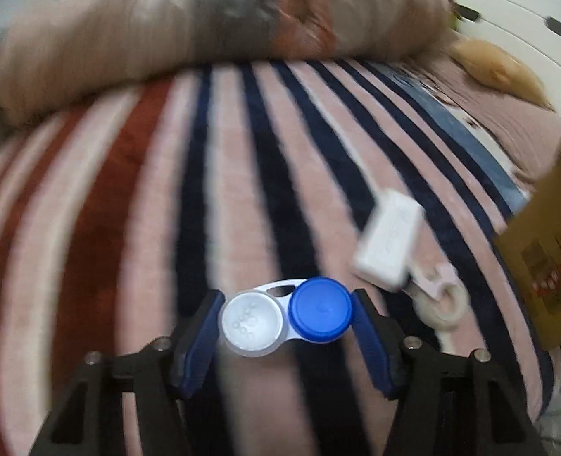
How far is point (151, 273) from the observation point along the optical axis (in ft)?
0.506

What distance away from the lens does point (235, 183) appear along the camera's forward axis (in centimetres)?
20.9

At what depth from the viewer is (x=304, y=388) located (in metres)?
0.119

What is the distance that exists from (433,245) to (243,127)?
226mm

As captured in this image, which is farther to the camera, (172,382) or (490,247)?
(490,247)

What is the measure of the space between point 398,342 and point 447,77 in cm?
60.6

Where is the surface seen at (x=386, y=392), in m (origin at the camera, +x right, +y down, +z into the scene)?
(0.034, 0.053, 0.064)

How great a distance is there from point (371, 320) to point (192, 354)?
68 mm

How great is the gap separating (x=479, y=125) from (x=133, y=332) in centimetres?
56.5

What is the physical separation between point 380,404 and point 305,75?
457 millimetres

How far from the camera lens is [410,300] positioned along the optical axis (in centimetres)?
15.3

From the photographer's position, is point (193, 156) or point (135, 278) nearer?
point (135, 278)

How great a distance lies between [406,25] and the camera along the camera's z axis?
14.28 inches

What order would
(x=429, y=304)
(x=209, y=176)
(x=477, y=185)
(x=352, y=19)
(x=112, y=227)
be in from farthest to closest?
(x=352, y=19), (x=477, y=185), (x=209, y=176), (x=112, y=227), (x=429, y=304)

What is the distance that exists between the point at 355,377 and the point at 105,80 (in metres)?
0.531

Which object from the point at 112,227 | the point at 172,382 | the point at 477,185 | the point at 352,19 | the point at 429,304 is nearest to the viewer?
the point at 172,382

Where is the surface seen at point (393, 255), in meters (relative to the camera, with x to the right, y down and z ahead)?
(0.075, 0.018, 0.157)

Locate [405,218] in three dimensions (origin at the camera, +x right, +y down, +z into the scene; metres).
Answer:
(0.095, -0.007, 0.177)

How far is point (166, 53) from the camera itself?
12.74 inches

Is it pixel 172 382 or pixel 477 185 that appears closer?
pixel 172 382

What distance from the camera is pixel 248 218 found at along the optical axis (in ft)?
0.613

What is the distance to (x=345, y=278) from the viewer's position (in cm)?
16.2

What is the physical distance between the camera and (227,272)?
16.0 cm
